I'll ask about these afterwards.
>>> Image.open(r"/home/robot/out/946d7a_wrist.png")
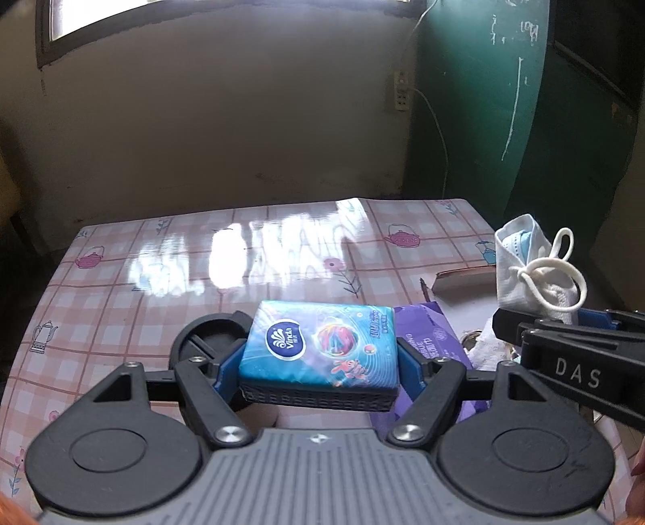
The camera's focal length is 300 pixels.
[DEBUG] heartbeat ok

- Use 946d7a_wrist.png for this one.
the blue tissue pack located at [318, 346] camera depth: 5 inches
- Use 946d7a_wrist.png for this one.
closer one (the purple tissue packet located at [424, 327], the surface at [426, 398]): the surface at [426, 398]
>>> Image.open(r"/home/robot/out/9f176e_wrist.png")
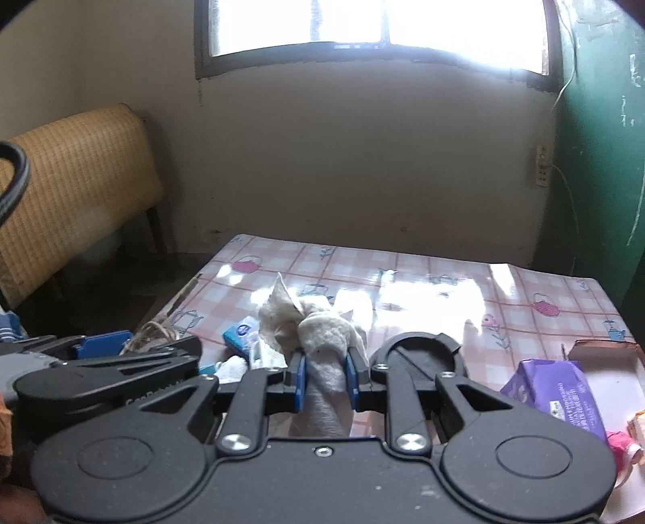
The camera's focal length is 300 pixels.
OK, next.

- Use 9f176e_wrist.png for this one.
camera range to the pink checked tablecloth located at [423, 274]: 20 inches
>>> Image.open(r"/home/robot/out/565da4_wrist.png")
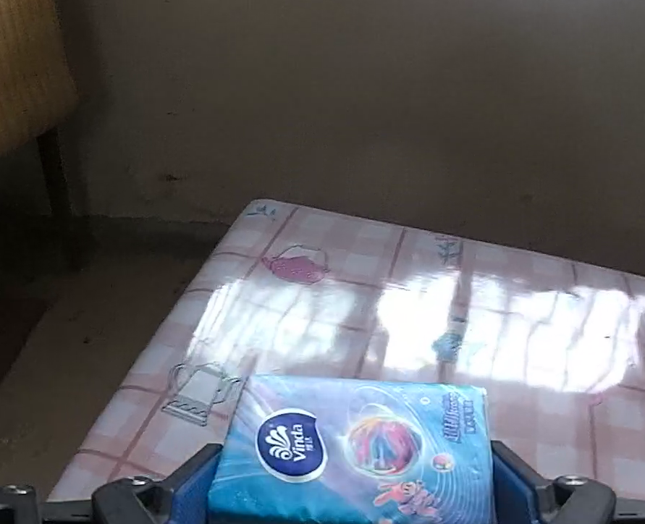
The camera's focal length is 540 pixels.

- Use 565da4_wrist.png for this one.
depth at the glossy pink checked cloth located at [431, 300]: 19 inches
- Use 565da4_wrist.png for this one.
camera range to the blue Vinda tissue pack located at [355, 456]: 5 inches
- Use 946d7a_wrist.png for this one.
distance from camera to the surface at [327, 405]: 5 inches
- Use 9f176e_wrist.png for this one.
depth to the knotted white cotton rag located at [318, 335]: 5 inches
